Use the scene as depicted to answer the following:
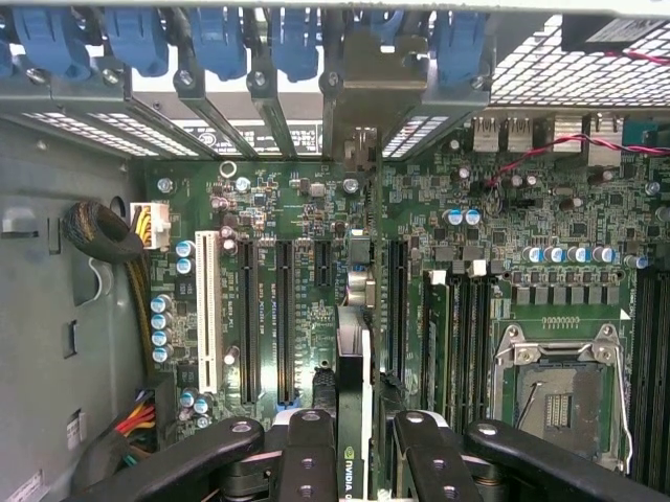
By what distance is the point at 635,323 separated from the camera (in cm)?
23.6

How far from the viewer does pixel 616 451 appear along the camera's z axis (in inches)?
9.42

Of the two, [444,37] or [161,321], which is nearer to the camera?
[444,37]

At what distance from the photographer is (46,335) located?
0.504 ft

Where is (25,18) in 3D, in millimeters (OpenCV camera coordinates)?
(-72, -56, 95)

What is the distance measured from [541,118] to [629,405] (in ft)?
0.573

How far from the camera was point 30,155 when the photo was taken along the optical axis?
14.4cm

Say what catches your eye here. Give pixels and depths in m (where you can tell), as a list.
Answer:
- bracket [361,90]: 0.112 m
- motherboard [501,209]: 0.228 m
- gpu [353,460]

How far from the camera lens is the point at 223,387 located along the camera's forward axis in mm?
230

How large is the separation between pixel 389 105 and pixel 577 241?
0.166m

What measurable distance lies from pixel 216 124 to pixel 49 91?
5.0 centimetres

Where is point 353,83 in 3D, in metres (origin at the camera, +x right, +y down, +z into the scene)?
(0.005, -0.047, 0.111)

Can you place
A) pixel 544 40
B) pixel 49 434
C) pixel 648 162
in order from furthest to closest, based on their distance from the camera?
pixel 648 162 > pixel 49 434 > pixel 544 40

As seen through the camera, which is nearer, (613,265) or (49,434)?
(49,434)

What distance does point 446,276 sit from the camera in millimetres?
217

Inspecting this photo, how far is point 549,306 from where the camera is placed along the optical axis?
9.19 inches

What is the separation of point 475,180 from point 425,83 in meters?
0.122

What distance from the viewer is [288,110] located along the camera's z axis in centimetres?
13.1
